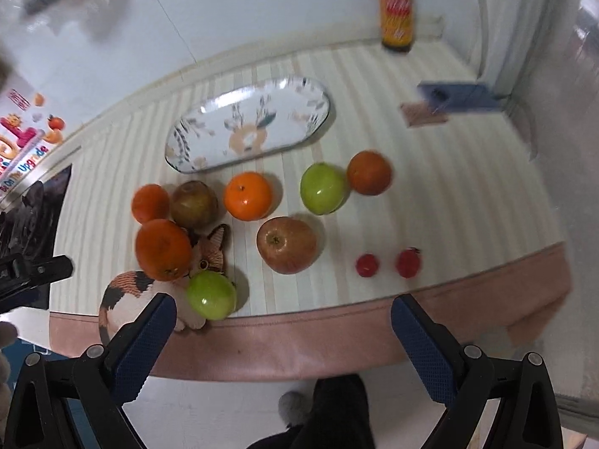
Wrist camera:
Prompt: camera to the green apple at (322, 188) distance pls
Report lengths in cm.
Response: 27.5 centimeters

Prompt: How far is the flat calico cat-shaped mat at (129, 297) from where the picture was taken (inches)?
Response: 13.2 inches

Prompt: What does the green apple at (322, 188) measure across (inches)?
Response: 2.2 inches

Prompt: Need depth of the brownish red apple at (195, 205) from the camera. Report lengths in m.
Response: 0.305 meters

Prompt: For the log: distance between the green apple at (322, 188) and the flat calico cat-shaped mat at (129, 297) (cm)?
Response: 31.9 centimeters

